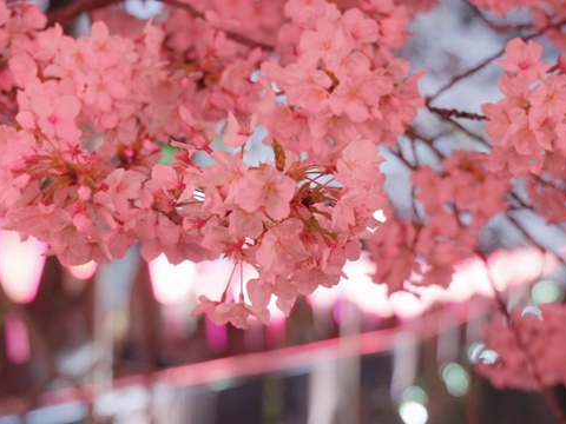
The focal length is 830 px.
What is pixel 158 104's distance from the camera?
89cm

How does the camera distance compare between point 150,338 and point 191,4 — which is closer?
point 191,4

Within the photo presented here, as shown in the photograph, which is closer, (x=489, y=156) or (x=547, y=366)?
(x=489, y=156)

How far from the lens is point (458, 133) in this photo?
2.19 m

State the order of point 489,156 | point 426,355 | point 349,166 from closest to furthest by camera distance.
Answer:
point 349,166
point 489,156
point 426,355

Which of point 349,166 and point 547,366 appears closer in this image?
point 349,166

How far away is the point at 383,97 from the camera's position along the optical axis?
799mm

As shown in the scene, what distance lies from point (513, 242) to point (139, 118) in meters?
1.72

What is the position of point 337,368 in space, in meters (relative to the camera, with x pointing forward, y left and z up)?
(5.42, -0.36, -1.02)

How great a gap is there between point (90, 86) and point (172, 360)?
12.6 feet

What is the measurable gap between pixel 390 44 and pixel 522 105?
0.15 meters

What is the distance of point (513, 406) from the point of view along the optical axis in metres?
4.14

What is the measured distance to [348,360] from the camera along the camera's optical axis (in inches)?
207

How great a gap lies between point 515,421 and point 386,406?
1098 mm

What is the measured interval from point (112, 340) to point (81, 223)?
416 cm

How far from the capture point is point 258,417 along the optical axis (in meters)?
4.90

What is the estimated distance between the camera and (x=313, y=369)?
5.31 metres

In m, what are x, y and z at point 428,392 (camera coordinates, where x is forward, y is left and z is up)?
(4.50, -0.79, -0.98)

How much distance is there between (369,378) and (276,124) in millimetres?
5418

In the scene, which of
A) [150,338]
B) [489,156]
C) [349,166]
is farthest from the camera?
[150,338]

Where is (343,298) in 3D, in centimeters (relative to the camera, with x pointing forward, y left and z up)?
(529, -39, -55)

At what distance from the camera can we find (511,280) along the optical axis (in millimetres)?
5683

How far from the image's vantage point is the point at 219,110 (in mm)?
951
